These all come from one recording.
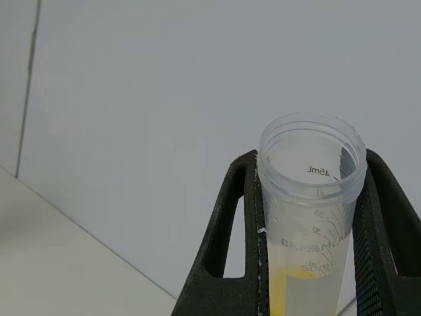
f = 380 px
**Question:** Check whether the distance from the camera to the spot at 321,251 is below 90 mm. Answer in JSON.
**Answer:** {"estimate": false}

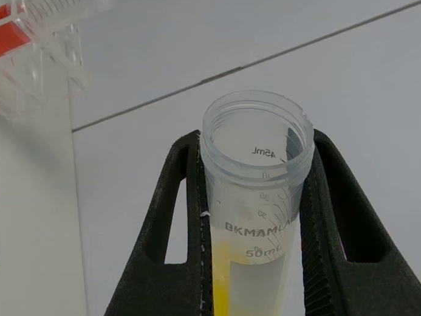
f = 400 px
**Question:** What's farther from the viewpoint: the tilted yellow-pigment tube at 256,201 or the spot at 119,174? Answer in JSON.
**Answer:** {"estimate": "spot at 119,174"}

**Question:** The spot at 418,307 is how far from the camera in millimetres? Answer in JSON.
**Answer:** {"estimate_mm": 71}

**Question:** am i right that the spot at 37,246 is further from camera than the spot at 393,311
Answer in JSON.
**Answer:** {"estimate": true}

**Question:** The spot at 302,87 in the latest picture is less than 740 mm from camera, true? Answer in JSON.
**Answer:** {"estimate": true}

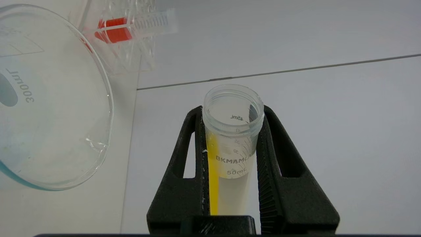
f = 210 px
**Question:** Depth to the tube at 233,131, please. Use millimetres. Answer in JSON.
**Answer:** {"estimate_mm": 103}

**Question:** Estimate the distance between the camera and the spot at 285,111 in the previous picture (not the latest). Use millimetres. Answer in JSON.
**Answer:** {"estimate_mm": 118}

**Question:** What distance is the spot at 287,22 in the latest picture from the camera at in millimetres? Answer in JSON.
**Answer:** {"estimate_mm": 452}

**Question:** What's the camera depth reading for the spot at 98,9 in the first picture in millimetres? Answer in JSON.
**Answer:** {"estimate_mm": 351}

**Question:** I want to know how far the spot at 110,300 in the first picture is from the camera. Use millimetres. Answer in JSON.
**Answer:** {"estimate_mm": 422}

